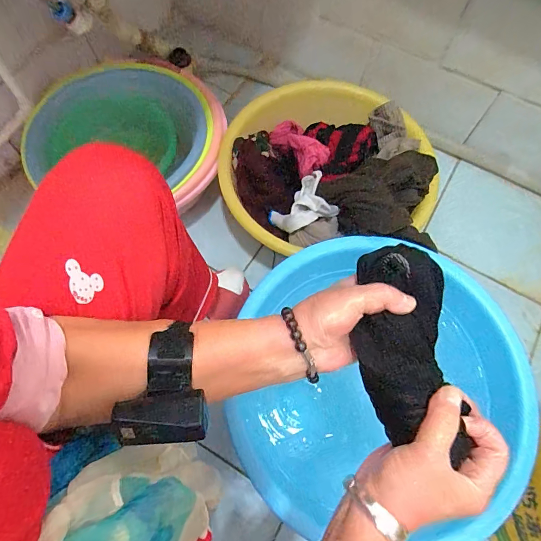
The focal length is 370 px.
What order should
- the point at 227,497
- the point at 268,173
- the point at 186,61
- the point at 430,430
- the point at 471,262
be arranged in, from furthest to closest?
the point at 186,61, the point at 471,262, the point at 268,173, the point at 227,497, the point at 430,430

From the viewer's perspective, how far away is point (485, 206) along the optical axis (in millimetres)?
898

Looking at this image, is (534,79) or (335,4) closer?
(534,79)

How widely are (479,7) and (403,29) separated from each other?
16.2 cm

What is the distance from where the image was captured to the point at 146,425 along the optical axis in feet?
0.886

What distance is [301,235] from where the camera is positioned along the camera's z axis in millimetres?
676

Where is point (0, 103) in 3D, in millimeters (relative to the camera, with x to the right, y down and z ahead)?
(-552, -342, 746)

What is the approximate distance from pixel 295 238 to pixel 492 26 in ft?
1.888

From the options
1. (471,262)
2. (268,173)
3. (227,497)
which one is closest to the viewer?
(227,497)

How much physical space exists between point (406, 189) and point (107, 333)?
533mm

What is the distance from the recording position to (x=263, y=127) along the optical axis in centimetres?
78.5

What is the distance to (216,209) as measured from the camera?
81.4 centimetres

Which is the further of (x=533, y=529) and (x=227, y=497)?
(x=227, y=497)

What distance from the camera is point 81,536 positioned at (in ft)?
0.767

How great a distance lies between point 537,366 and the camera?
757mm

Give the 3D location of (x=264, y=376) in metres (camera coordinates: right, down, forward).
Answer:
(-0.006, 0.094, 0.321)

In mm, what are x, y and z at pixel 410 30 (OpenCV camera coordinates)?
(311, -533, 812)

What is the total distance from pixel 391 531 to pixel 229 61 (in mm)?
1062

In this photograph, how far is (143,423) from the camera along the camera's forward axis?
270 millimetres

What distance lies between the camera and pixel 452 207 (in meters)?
0.890

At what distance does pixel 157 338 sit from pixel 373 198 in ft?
1.541

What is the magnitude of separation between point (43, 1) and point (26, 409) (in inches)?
30.80

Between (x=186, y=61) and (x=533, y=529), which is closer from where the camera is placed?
(x=533, y=529)
